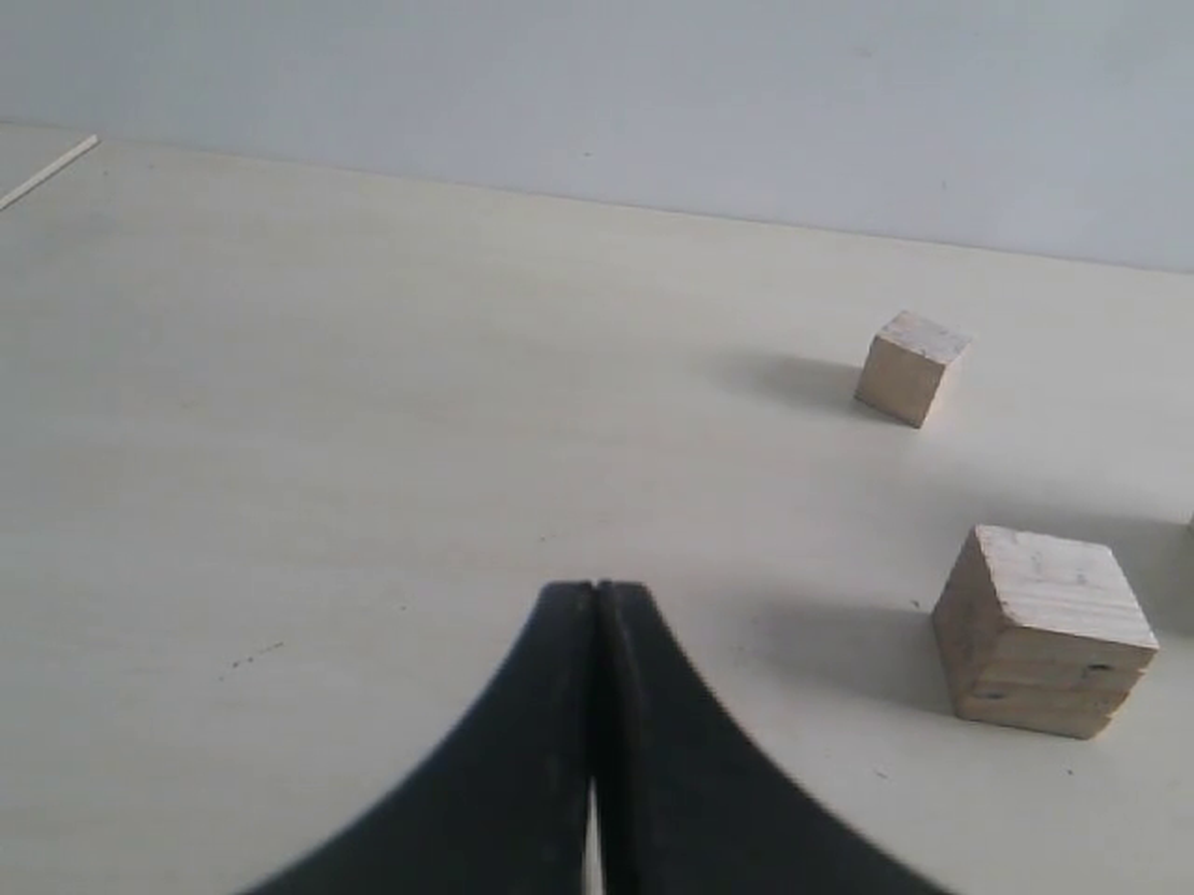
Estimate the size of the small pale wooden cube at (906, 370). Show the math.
Physical size ≈ 5.3 cm
Edge pixels: (885, 413), (931, 321)
Apparent size = √((931 − 885)² + (413 − 321)²) = 103 px
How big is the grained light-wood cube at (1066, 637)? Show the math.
Physical size ≈ 7.6 cm
Edge pixels: (933, 614), (1153, 652)
Apparent size = √((1153 − 933)² + (652 − 614)²) = 223 px
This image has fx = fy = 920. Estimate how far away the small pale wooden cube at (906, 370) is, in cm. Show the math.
Depth = focal length × physical size / apparent size = 920 × 5.3 / 103 = 47.3 cm
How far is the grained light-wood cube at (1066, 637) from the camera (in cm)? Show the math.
Depth = focal length × physical size / apparent size = 920 × 7.6 / 223 = 31.4 cm
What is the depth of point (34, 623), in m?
0.323
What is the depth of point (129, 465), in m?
0.394
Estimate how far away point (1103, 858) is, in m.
0.292
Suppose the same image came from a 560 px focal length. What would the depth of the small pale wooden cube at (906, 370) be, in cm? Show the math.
Depth = focal length × physical size / apparent size = 560 × 5.3 / 103 = 28.8 cm
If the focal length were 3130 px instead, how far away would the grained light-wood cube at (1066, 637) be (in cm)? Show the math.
Depth = focal length × physical size / apparent size = 3130 × 7.6 / 223 = 106.7 cm
